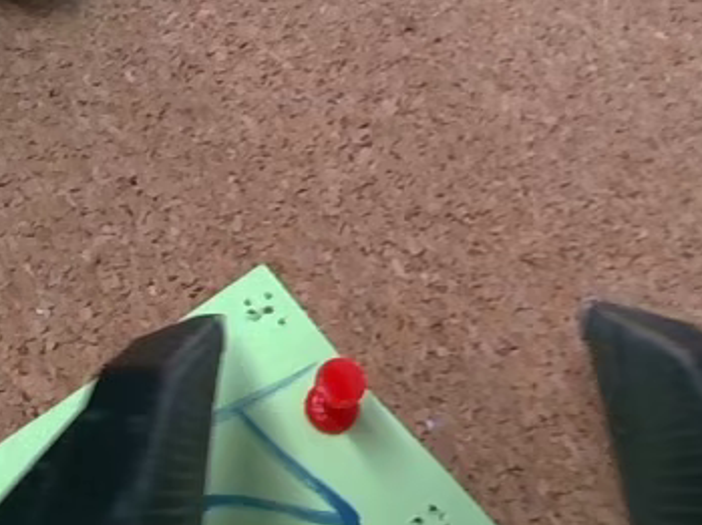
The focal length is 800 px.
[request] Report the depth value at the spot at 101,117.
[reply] 13.5 centimetres
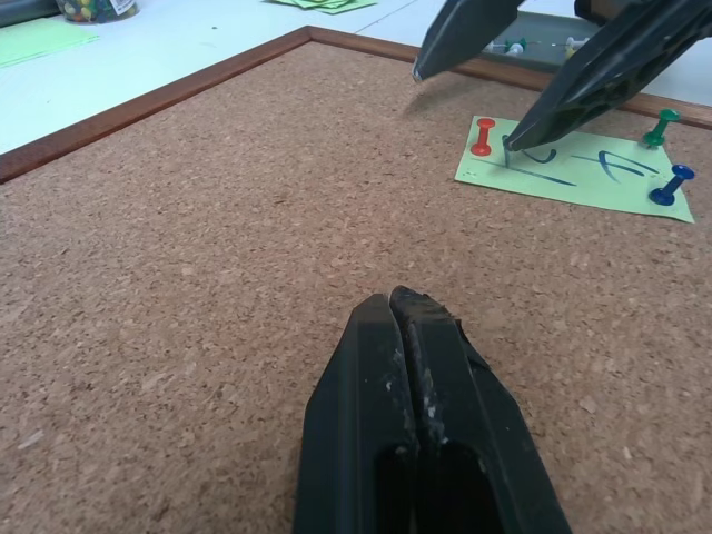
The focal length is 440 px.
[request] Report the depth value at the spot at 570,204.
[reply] 14.6 centimetres
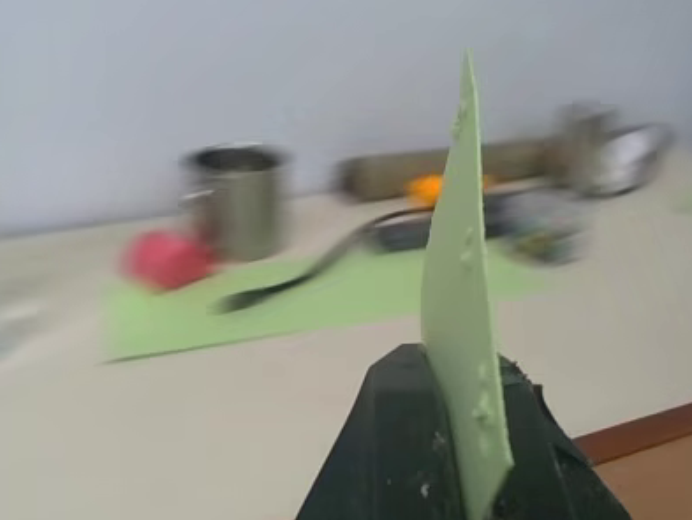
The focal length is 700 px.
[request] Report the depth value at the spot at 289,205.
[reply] 63.5 centimetres
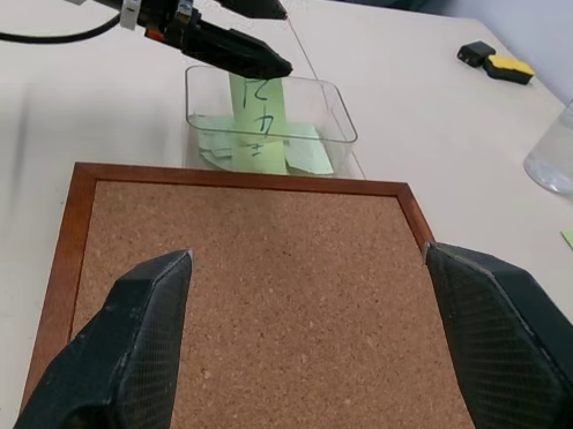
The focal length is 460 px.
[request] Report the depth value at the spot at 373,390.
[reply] 27.6 centimetres
